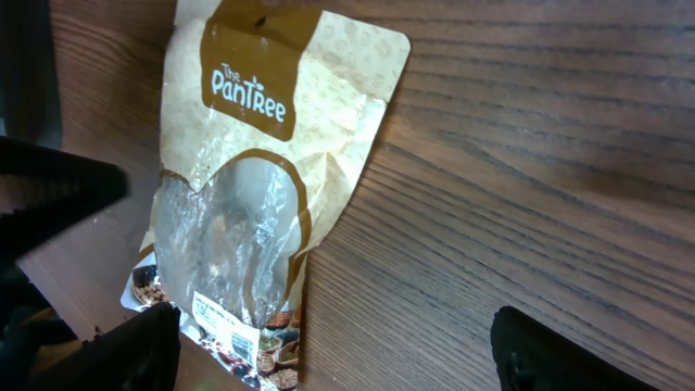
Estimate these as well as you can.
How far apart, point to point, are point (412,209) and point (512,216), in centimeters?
Around 4.2 centimetres
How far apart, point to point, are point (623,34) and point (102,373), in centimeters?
Around 16.1 centimetres
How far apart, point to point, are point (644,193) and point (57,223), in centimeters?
Around 24.6 centimetres
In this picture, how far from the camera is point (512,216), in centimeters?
Around 13.7 centimetres
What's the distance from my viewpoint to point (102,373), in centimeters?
Around 6.6 centimetres
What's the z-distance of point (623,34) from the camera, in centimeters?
Around 10.7 centimetres
